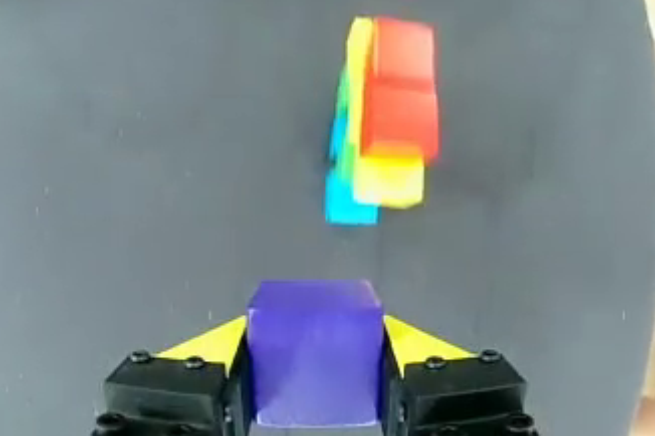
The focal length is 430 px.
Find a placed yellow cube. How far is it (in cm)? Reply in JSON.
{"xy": [386, 181], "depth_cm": 20.9}
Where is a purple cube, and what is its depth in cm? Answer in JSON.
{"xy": [314, 332], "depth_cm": 8.5}
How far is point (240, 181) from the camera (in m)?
0.286
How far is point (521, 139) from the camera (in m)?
0.315
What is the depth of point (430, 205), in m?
0.297
